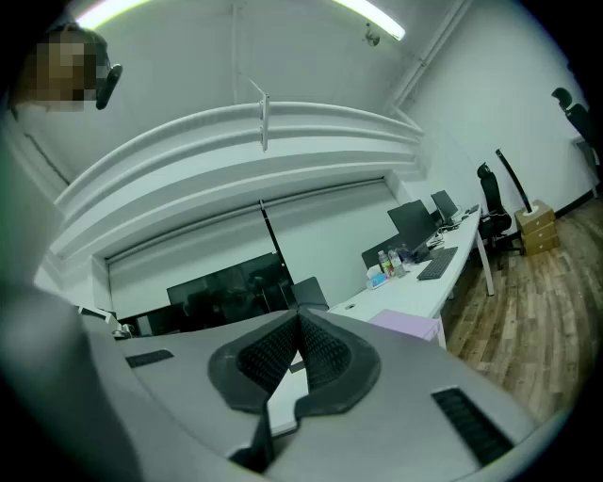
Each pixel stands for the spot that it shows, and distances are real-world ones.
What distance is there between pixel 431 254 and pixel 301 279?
1044 mm

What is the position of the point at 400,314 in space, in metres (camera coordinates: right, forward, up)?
(0.335, 0.382, -0.254)

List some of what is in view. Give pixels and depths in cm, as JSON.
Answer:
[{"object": "folder", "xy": [408, 323], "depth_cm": 32.1}]

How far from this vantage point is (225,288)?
2.051ft

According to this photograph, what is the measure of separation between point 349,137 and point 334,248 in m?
1.334

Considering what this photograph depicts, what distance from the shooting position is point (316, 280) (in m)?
0.878

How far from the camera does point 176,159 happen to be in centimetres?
71.5

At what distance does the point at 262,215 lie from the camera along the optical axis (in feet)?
4.169

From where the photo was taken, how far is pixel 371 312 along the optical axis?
58.6 centimetres

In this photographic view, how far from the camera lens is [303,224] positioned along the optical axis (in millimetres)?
1313

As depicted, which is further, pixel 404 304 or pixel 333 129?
pixel 333 129

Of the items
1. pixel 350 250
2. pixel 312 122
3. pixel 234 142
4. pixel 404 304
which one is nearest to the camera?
pixel 404 304

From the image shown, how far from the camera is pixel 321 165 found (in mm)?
1380

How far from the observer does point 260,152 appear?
3.582 feet

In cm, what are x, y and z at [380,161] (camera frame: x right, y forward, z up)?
(112.2, 169.9, 108.0)

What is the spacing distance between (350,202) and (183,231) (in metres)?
1.703

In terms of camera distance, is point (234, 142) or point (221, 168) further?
point (221, 168)

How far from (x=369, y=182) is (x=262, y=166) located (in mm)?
1378
